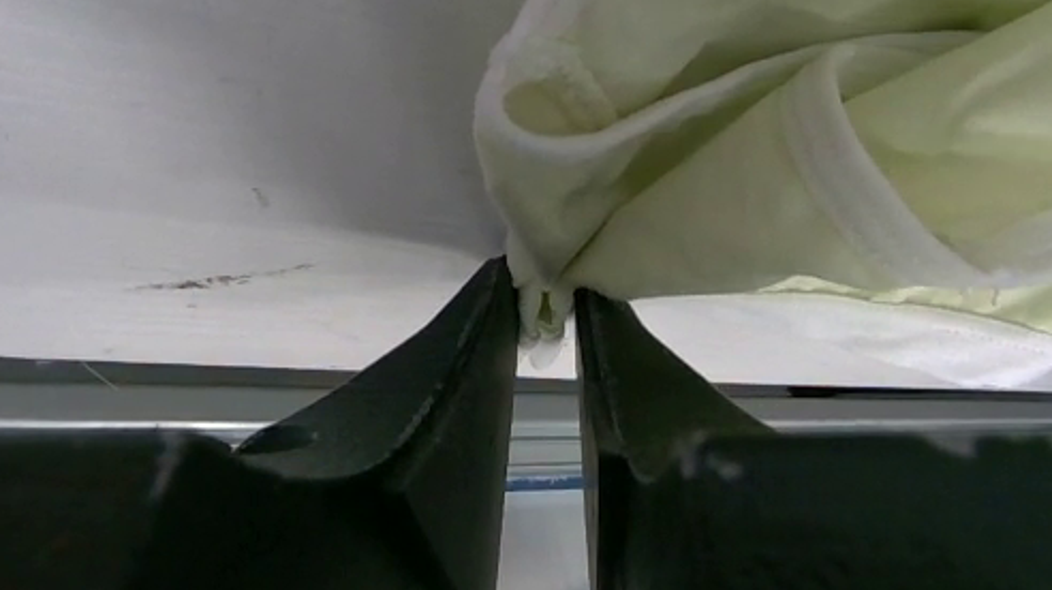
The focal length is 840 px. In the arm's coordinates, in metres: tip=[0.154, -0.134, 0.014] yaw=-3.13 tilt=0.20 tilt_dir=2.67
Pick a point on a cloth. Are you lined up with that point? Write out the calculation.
Cloth: at (888, 39)
Spot straight below the gripper: (549, 273)
Error right in the image: about 0.048 m
Error up in the image: about 0.050 m
Image right, in the arm's axes = (cos(yaw), sin(yaw)) = (cos(-3.13), sin(-3.13)) = (-1.000, -0.012)
Image up, in the arm's axes = (-sin(yaw), cos(yaw)) = (0.012, -1.000)
Move = error right * image right + error up * image up = 0.048 * (-1.000, -0.012) + 0.050 * (0.012, -1.000) = (-0.047, -0.051) m
New position = tip + move = (0.154, -0.134) + (-0.047, -0.051) = (0.107, -0.185) m
Length of the move = sqrt((-0.047)^2 + (-0.051)^2) = 0.069 m
Lined up (within 0.02 m)? 0.069 >= 0.02, so no
